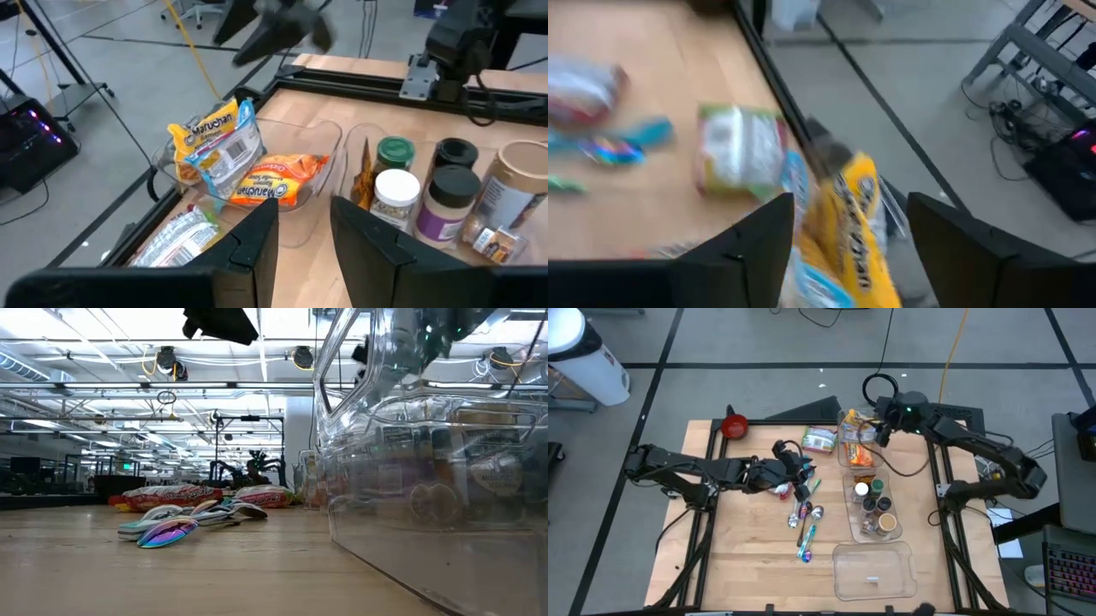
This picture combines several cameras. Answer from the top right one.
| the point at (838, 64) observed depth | 206 centimetres. |
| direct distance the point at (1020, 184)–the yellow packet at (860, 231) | 206 centimetres. |
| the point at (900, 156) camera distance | 168 centimetres. |
